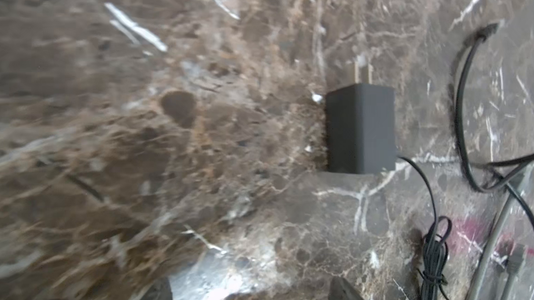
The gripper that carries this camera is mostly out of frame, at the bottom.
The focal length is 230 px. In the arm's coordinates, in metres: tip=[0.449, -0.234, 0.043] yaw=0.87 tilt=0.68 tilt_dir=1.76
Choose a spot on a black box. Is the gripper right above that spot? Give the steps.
Black box: pixel (359, 105)
Going straight down, the gripper lands at: (222, 267)
Gap right in the image ≈ 0.072 m
Gap up in the image ≈ 0.080 m
Image right, in the arm's axes = (cos(yaw), sin(yaw)) = (cos(0.87), sin(0.87)) = (0.645, 0.764)
Image up, in the arm's axes = (-sin(yaw), cos(yaw)) = (-0.764, 0.645)
Move = gap right · image right + gap up · image up = 0.072 · (0.645, 0.764) + 0.080 · (-0.764, 0.645) = (-0.015, 0.107) m
Target = tip + move = (0.449, -0.234) + (-0.015, 0.107) = (0.434, -0.127) m
Length of the move = √((-0.015)² + 0.107²) = 0.108 m
Lined up (within 0.02 m)? 0.108 ≥ 0.02, so no
